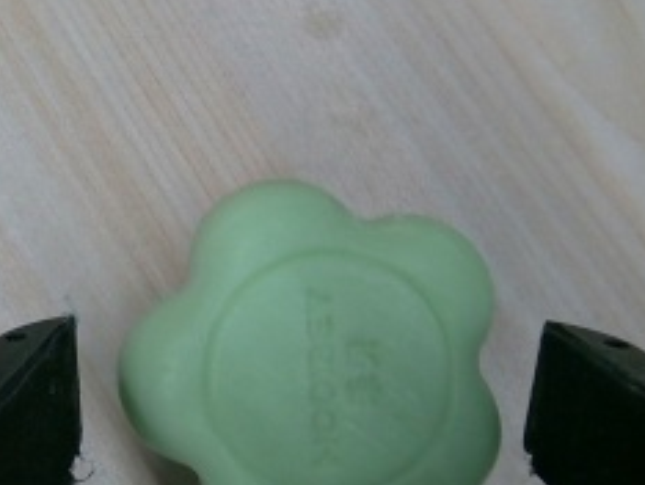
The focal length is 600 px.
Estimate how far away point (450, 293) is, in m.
0.10
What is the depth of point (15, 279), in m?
0.12
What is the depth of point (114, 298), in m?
0.13
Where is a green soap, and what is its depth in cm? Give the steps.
Pixel: (304, 387)
Edge pixels: (196, 472), (470, 245)
Size in the image = √((470 - 196)² + (472 - 245)²) = 356 px
Real size ≈ 5.8 cm
Depth = focal length × real size / size in the image = 600 × 5.8 / 356 = 9.8 cm
